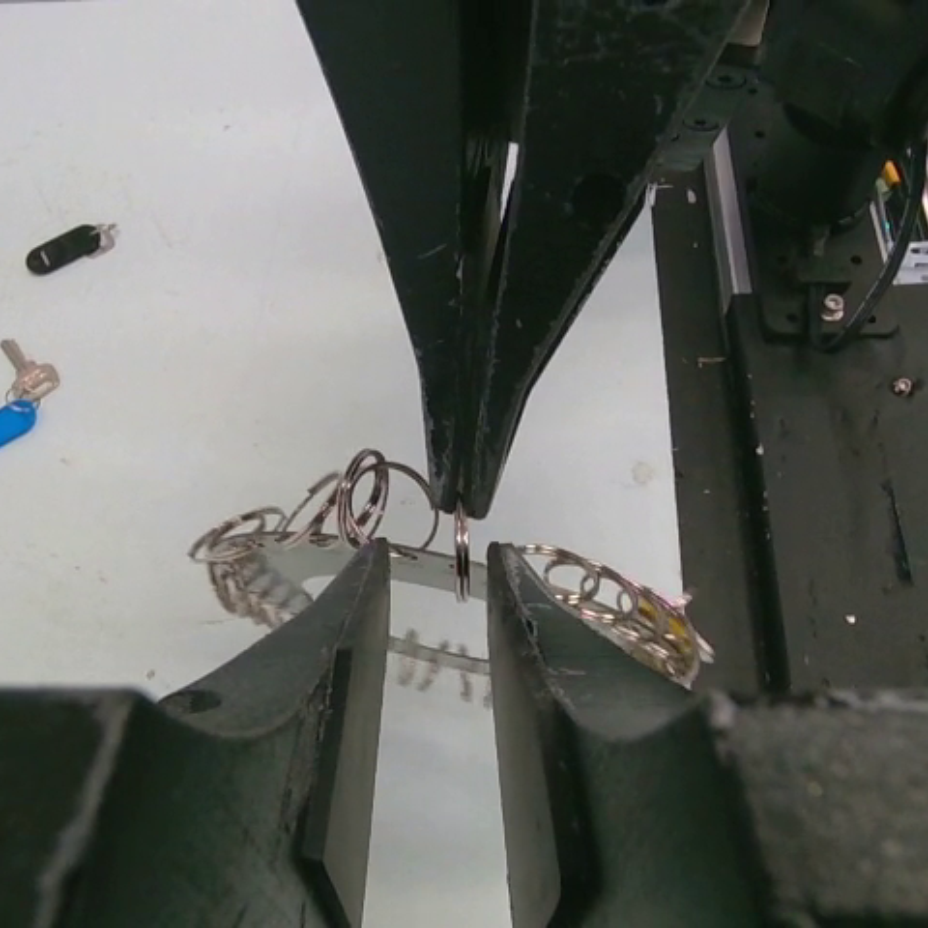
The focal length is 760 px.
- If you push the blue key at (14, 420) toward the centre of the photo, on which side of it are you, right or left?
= left
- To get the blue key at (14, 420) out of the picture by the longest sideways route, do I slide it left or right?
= right
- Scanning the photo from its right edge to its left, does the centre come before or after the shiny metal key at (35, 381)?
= before
